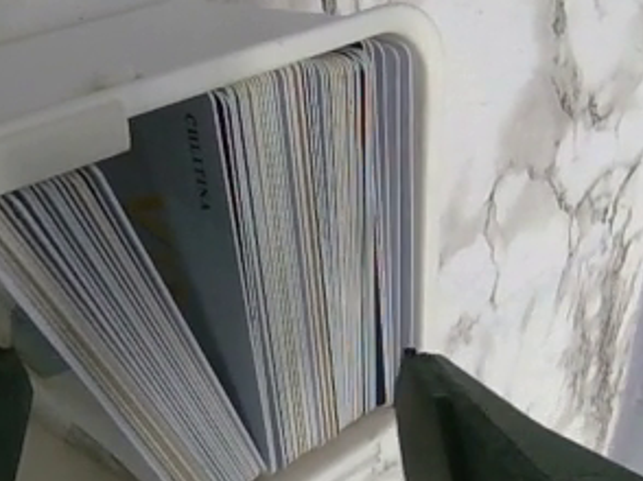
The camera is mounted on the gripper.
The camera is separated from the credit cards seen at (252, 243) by 15 cm.
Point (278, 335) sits 16 cm from the camera.
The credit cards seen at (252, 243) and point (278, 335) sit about 2 cm from each other.
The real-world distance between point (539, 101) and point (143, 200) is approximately 19 cm.
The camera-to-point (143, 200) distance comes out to 15 cm.
